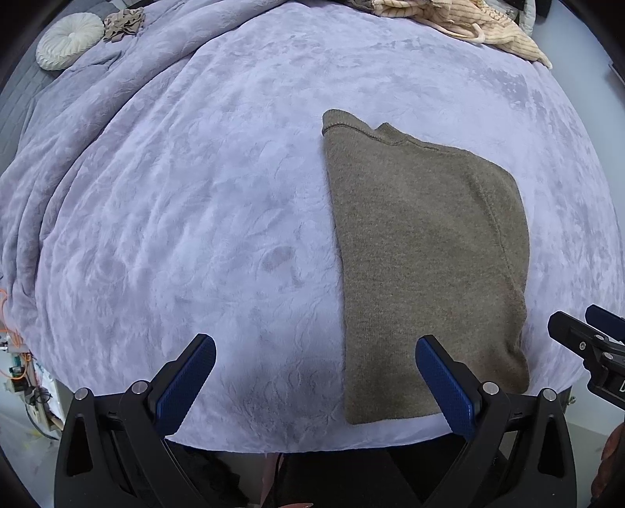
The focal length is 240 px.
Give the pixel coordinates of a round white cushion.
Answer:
[70, 40]

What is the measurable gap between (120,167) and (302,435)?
47.2 cm

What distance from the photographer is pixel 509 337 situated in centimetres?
19.8

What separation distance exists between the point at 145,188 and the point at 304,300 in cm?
28.2

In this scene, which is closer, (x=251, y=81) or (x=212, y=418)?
(x=212, y=418)

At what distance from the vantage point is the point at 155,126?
0.288 metres

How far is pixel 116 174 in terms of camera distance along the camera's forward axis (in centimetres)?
28.4

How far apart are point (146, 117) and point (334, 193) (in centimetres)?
37.8

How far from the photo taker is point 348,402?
198 mm

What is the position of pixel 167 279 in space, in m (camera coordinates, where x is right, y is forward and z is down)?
(-0.168, 0.243, 0.015)

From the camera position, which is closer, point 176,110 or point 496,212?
point 496,212

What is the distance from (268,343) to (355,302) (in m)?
0.093

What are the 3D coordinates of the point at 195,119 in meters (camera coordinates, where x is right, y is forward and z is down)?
(-0.178, 0.286, -0.222)

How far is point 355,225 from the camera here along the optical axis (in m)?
0.228

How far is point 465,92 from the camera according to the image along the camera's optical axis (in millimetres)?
259

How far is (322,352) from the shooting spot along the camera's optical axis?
0.221m

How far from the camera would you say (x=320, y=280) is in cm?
23.5
